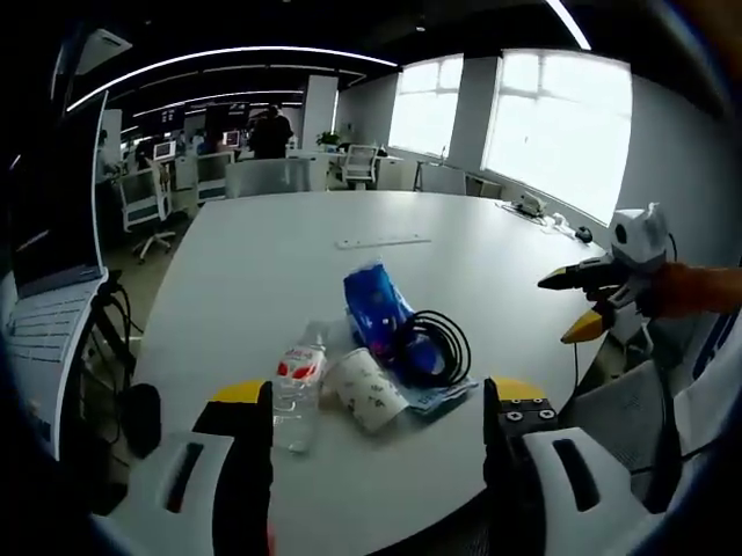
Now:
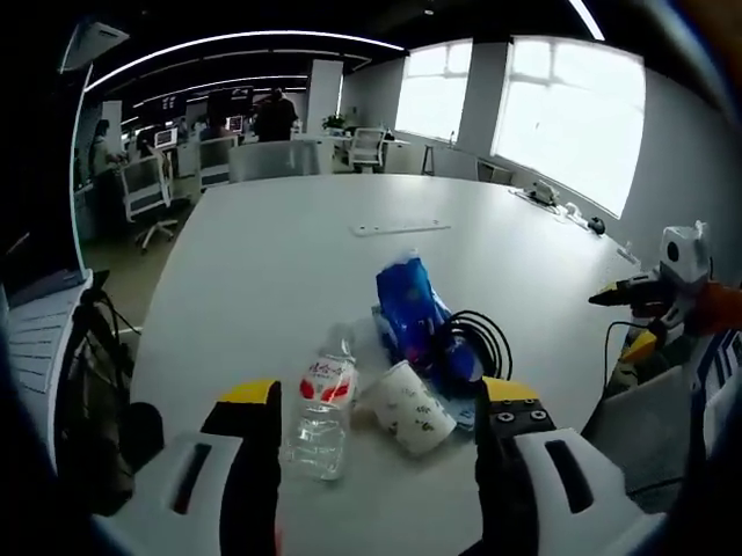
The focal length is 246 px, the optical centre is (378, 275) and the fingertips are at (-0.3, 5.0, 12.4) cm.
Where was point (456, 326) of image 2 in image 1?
[418, 324]
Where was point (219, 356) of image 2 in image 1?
[214, 350]
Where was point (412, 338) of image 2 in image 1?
[376, 334]
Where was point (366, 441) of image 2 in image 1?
[331, 418]
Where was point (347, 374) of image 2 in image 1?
[316, 358]
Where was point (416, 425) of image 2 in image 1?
[370, 402]
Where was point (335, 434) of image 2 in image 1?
[304, 411]
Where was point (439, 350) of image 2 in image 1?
[401, 345]
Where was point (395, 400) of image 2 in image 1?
[352, 379]
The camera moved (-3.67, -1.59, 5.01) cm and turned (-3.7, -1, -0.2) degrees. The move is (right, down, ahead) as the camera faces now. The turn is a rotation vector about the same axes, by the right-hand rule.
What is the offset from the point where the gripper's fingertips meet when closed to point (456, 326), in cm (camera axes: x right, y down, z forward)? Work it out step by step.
Match in image 1: (418, 324)
Lens distortion: too large to triangulate
Estimated depth: about 29.3 cm
Right of the camera: about 9.7 cm
Down from the camera: about 6.4 cm
From the fingertips = (right, down, depth) - fingertips = (9.7, 6.4, 29.3) - (-0.3, 5.0, 12.4) = (10.0, 1.4, 16.9) cm
Between the fingers? no
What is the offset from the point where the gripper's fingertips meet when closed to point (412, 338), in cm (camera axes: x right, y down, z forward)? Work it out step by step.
Match in image 1: (376, 334)
Lens distortion: small
With the camera's turn undone = (376, 334) rotated by (3.7, 1, 0.2) degrees = (380, 317)
Disparity in x = 380 - 412 = -32 px
Pixels from centre = 380 - 378 = 2 px
Depth = (focal length * move right - pixels from centre * move ahead) / disparity = (246 * (-3.67) - 2 * 5.01) / (-32) = (-902.82 - 10.02) / (-32) = -912.84 / (-32) = 28.5 cm
Right of the camera: about 4.0 cm
Down from the camera: about 7.6 cm
From the fingertips = (right, down, depth) - fingertips = (4.0, 7.6, 28.5) - (-0.3, 5.0, 12.4) = (4.3, 2.6, 16.1) cm
Between the fingers? no
